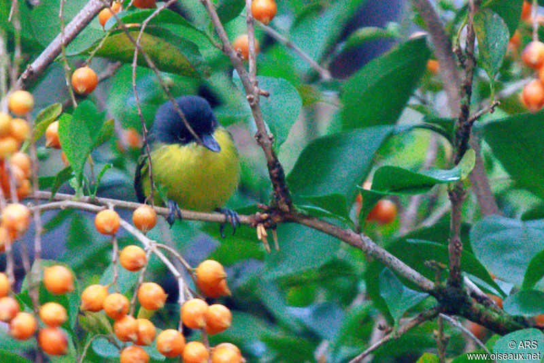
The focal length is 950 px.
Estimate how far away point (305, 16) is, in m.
0.412
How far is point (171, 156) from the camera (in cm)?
39.7
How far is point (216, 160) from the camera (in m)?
0.393
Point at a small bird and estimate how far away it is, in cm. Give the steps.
Pixel: (190, 161)
Edge pixels: (177, 98), (221, 234)
Apparent size = sqrt((221 - 177)^2 + (234 - 98)^2) = 143 px
Actual size ≈ 6.0 cm
Distance = focal length * actual size / apparent size = 950 * 6.0 / 143 = 39.9 cm
